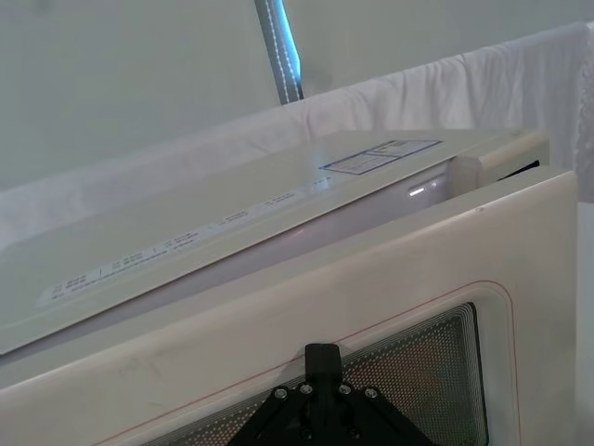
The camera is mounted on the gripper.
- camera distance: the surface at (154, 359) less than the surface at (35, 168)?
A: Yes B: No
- A
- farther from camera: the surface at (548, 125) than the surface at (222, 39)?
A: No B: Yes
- B
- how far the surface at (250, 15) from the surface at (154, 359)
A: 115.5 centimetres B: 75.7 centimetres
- B
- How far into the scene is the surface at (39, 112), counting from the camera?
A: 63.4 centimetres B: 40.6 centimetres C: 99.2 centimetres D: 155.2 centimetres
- A
